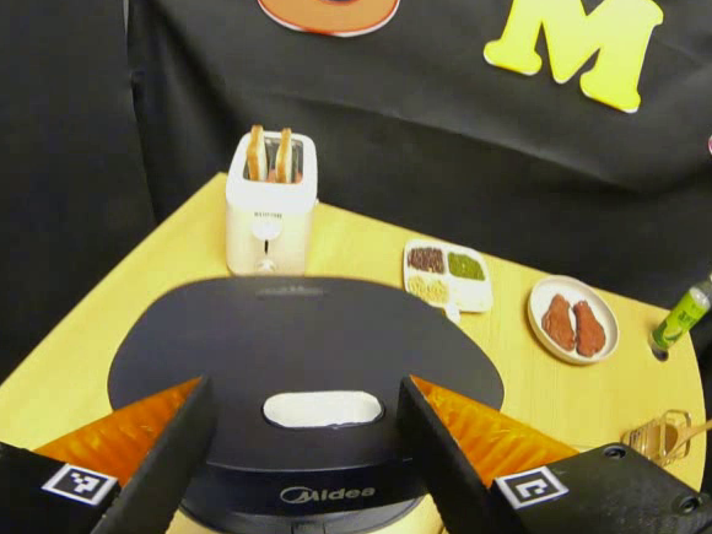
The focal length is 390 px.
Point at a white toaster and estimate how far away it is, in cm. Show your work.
Pixel: (267, 208)
Opposite edges: (226, 204), (316, 204)
Apparent size = 316 - 226 = 90 px
Actual size ≈ 10.7 cm
Depth = focal length * actual size / apparent size = 390 * 10.7 / 90 = 46.4 cm
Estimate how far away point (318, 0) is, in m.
0.61
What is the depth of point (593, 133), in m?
0.59
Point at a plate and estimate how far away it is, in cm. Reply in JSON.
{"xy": [555, 285], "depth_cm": 59.8}
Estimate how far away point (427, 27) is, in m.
0.60
